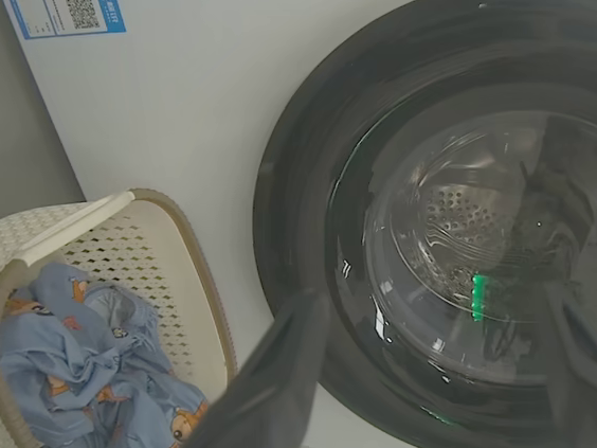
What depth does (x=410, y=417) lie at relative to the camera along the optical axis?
21.38 inches

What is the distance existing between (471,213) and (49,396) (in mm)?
388

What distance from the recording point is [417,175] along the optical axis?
0.481 m

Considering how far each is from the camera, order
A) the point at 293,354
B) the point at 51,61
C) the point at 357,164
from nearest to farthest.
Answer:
1. the point at 293,354
2. the point at 357,164
3. the point at 51,61

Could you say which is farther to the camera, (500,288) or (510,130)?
(500,288)

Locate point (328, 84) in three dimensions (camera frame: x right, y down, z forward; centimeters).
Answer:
(2.5, -10.9, 42.0)

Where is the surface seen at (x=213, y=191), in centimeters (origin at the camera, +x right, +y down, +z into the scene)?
(-7.6, -3.1, 54.3)

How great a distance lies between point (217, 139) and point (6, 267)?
19.5 cm

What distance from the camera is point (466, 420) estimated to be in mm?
527

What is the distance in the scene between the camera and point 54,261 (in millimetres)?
587

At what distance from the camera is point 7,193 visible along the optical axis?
560 millimetres

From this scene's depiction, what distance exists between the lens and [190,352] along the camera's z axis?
63.3 cm

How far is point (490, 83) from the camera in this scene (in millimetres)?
393

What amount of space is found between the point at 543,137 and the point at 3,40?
1.628ft

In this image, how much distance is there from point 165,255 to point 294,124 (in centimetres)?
22.0

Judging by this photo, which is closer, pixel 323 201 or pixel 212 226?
pixel 323 201

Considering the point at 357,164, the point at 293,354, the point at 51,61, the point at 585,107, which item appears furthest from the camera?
the point at 51,61

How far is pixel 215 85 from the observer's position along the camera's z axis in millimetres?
489

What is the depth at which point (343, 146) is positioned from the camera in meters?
0.447

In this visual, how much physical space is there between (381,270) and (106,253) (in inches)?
11.00

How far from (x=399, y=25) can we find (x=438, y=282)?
0.281 m

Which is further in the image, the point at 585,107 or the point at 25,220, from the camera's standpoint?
the point at 25,220

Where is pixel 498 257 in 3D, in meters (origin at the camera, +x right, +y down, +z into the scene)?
(0.204, 0.035, 0.511)
